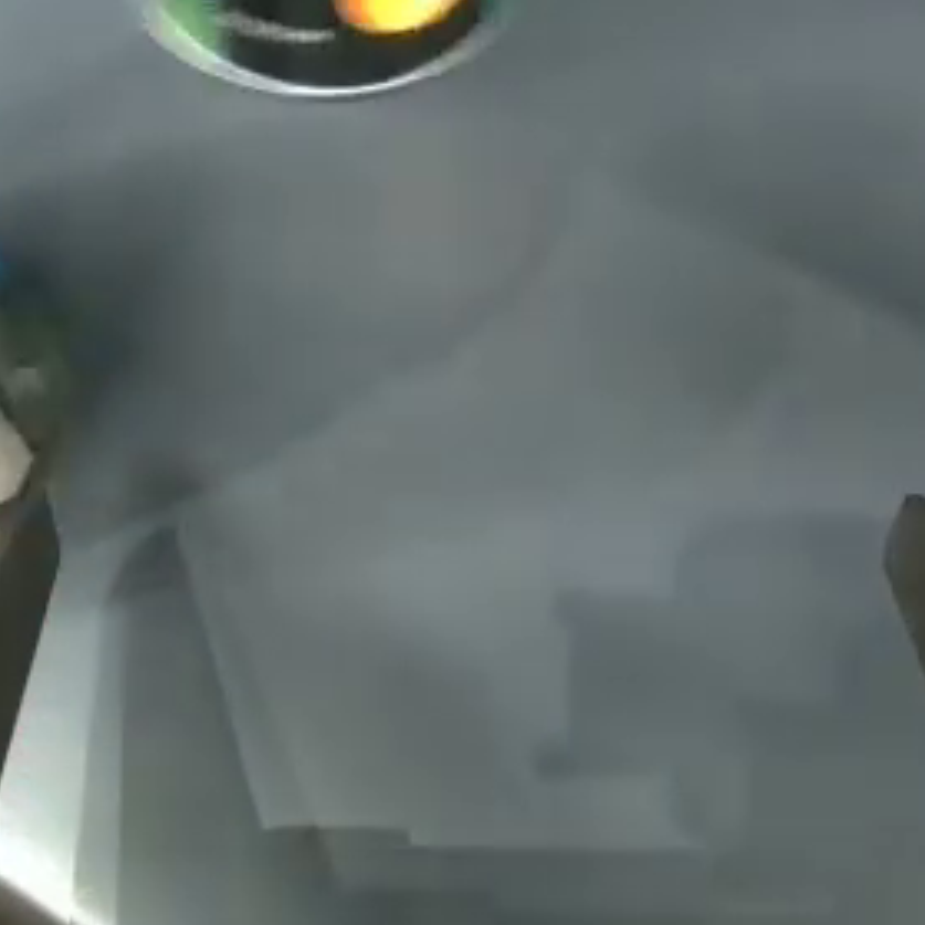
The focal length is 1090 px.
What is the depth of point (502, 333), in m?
0.162
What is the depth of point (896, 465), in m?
0.156
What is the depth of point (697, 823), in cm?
13.8
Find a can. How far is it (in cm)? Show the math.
Pixel: (333, 34)
Edge pixels: (154, 33), (479, 33)
Span in the image = 479 - 154 = 325 px
Physical span ≈ 5.5 cm
Depth = focal length × physical span / span in the image = 1090 × 5.5 / 325 = 18.4 cm
